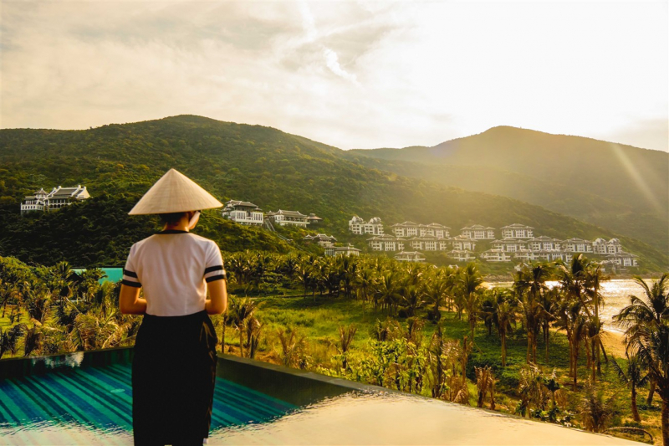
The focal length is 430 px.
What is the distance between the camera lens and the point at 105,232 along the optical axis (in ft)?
176

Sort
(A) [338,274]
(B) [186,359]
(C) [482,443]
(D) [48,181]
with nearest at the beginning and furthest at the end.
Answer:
(B) [186,359] → (C) [482,443] → (A) [338,274] → (D) [48,181]

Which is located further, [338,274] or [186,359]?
[338,274]

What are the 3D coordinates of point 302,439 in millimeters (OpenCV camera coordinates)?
(-255, 1715, 3391)

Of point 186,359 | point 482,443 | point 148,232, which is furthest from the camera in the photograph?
point 148,232

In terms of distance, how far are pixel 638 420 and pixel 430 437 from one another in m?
20.5

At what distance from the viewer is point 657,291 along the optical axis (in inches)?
754

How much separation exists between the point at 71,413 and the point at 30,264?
51887 millimetres

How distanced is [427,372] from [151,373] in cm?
1407

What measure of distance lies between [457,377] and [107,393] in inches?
527

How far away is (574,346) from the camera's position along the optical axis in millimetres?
22469

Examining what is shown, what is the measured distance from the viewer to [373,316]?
35125mm

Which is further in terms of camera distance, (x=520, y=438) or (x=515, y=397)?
(x=515, y=397)

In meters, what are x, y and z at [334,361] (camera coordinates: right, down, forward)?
(0.02, 5.11, 15.88)

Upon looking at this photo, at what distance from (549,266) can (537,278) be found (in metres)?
1.16

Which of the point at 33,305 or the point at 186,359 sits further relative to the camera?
the point at 33,305

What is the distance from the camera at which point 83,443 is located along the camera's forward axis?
11.7 feet

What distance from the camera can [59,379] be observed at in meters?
5.68

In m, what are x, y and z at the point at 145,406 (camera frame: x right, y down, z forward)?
(-1.04, 1.01, 2.37)

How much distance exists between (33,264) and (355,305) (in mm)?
35315

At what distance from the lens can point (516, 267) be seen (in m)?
74.2

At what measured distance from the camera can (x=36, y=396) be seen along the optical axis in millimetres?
4973

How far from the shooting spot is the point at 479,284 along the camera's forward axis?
30094 mm
